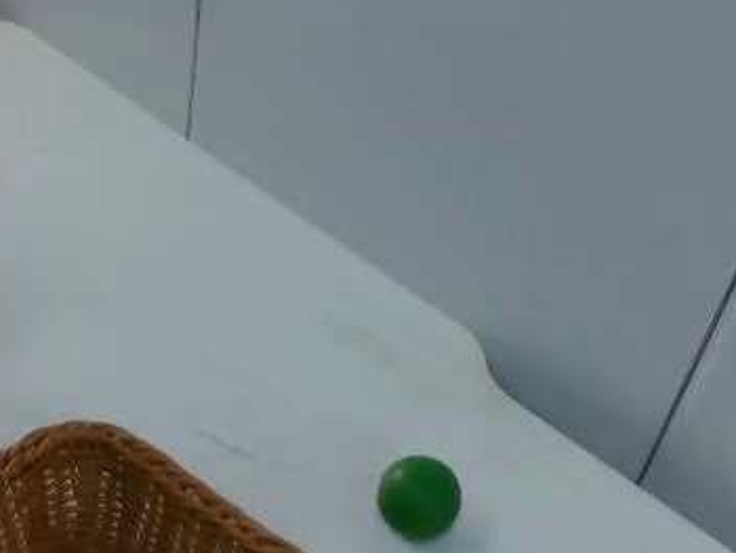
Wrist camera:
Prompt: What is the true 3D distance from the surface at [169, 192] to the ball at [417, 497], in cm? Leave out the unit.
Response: 33.2

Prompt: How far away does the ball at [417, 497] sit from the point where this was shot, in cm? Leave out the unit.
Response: 66.1

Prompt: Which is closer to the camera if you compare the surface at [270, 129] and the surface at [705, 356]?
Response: surface at [705, 356]

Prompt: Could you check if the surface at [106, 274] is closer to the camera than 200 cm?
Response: Yes

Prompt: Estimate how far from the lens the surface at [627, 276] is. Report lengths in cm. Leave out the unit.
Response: 73.5

